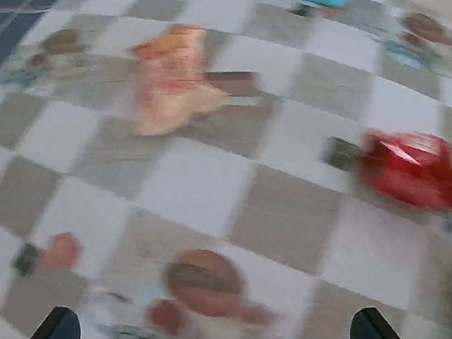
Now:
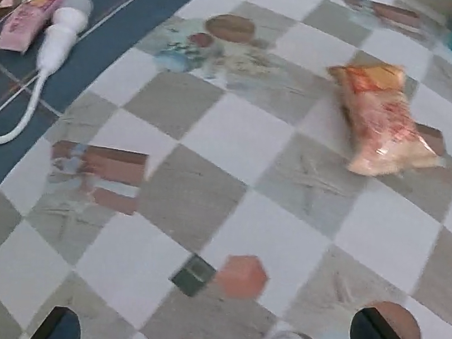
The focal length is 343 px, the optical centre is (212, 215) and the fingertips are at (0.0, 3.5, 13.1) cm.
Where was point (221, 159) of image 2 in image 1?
[43, 157]
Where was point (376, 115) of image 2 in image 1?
[155, 78]
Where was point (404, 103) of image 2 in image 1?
[189, 58]
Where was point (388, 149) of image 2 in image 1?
[168, 104]
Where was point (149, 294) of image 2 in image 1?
out of view
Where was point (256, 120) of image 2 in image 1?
[71, 116]
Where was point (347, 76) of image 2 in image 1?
[138, 52]
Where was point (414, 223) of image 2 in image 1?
[221, 167]
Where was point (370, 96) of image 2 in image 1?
[154, 62]
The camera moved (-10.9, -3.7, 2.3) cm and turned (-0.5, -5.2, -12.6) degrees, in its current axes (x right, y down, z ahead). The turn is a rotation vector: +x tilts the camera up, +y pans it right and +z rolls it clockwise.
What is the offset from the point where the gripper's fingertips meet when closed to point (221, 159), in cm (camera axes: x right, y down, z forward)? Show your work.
Match in image 1: (43, 157)
Lens distortion: too large to triangulate
Estimated depth ≈ 24.9 cm
Right of the camera = (x − centre x) × depth / focal length = (221 − 212) × 24.9 / 343 = 0.7 cm
Down from the camera = (y − centre y) × depth / focal length = (159 − 215) × 24.9 / 343 = -4.1 cm
From the fingertips = (right, down, depth) − fingertips = (0.7, -4.1, 24.9) − (0.0, 3.5, 13.1) = (0.7, -7.6, 11.8) cm
If I closed now, would that point be between the fingertips? no
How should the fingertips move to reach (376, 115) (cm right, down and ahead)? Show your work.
Match in image 1: (155, 78)
Lens distortion: too large to triangulate
Estimated depth ≈ 20.7 cm
Right of the camera ≈ 11.1 cm
Down from the camera ≈ -6.8 cm
From the fingertips = (right, down, depth) − fingertips = (11.1, -6.8, 20.7) − (0.0, 3.5, 13.1) = (11.1, -10.3, 7.6) cm
If I closed now, would that point be between the fingertips? no
